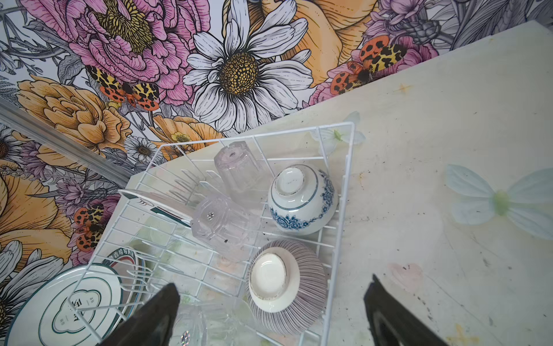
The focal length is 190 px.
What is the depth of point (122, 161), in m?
0.723
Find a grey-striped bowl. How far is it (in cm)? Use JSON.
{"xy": [287, 285], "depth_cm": 21.9}
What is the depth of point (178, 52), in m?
0.411
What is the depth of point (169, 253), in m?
0.450
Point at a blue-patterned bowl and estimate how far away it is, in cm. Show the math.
Pixel: (302, 200)
Edges: (270, 211), (333, 187)
Apparent size = sqrt((333 - 270)^2 + (211 - 187)^2) = 67 px
Actual size: about 10.0 cm
Depth = focal length * actual size / apparent size = 190 * 10.0 / 67 = 28.4 cm
